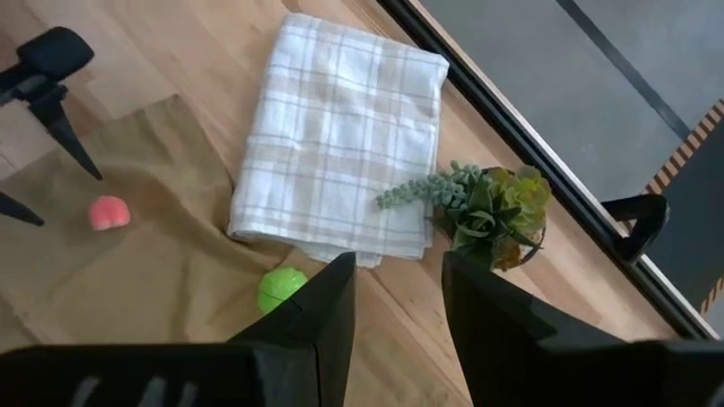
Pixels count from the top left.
<question>Say right or left: where are the gripper jaws relative to the folded white cloth @ (341,136) in the photo?</question>
<answer>right</answer>
<question>To get to the folded white cloth @ (341,136), does the leafy potted plant need to travel up or down in the frame?</question>
<answer>up</answer>
<question>Which direction, right or left, takes the gripper closer to the leafy potted plant?</question>
<answer>right</answer>
